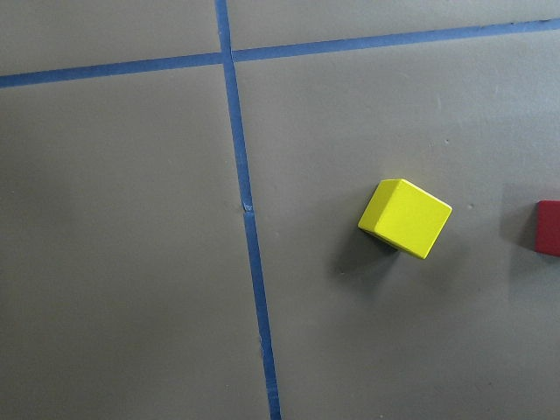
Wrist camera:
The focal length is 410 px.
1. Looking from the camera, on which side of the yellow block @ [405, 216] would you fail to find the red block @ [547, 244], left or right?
left
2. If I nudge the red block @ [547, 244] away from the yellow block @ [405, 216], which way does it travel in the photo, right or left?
right
